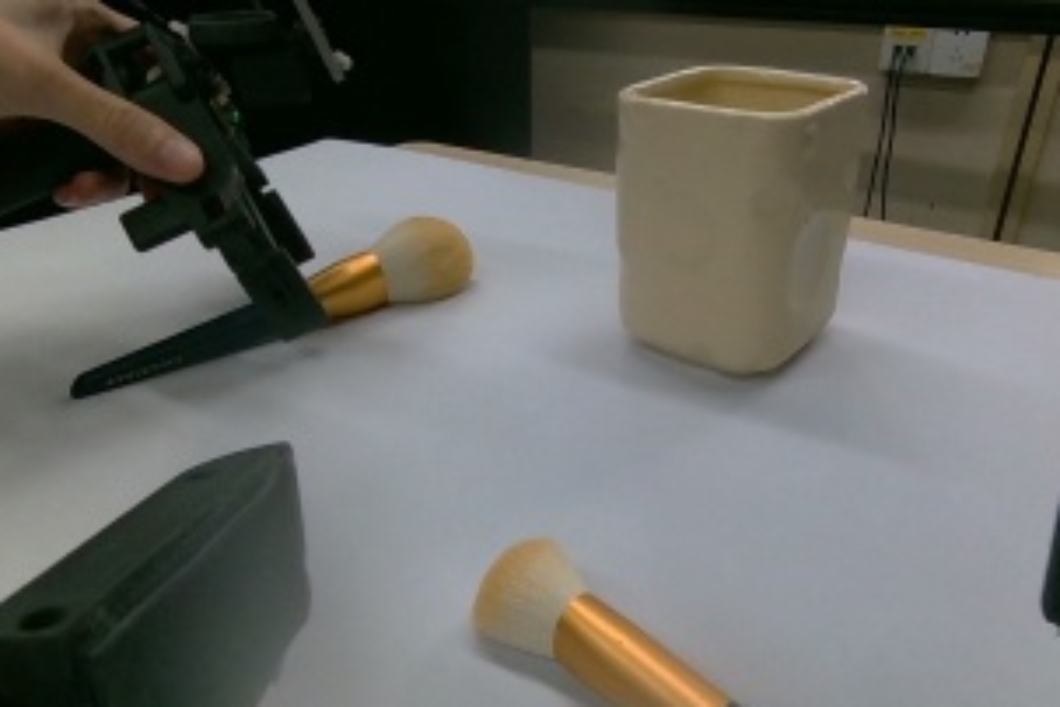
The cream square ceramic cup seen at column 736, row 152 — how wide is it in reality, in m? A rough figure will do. Approx. 0.10 m
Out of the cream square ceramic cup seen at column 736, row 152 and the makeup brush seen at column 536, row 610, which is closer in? The makeup brush
